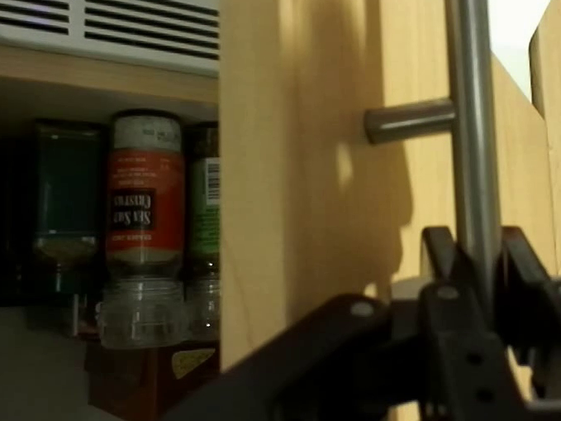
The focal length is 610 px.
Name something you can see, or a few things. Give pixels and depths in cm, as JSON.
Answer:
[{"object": "slim bar handle", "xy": [472, 100], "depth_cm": 14.9}, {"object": "cabinet", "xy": [93, 65], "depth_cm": 33.3}, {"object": "red-labelled jar", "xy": [144, 200], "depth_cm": 35.8}, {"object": "green-labelled jar", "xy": [204, 200], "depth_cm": 39.0}, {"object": "reddish-brown box", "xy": [142, 381], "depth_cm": 45.7}, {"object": "dark green jar", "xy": [69, 192], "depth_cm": 37.9}]

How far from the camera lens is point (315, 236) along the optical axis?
0.146 meters

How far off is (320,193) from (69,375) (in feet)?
1.578

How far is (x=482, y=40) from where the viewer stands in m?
0.150

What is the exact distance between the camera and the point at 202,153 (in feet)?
1.290

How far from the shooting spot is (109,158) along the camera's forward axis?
37.5 centimetres

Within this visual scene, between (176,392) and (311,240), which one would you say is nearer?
(311,240)

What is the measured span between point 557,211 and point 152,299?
12.04 inches

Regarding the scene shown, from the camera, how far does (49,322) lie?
55.7cm

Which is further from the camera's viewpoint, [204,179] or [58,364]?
[58,364]

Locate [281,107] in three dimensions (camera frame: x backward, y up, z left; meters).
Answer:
(-0.140, 0.024, 0.000)

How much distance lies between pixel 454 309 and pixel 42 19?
278mm

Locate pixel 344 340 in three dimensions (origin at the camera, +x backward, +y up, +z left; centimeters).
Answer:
(-10.9, -2.4, -1.2)

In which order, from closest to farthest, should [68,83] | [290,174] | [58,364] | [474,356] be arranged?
[474,356]
[290,174]
[68,83]
[58,364]

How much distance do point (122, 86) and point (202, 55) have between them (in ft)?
0.160

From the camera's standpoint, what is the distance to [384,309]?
12.1cm

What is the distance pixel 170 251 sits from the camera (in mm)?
367

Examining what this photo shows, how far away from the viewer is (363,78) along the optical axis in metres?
0.173
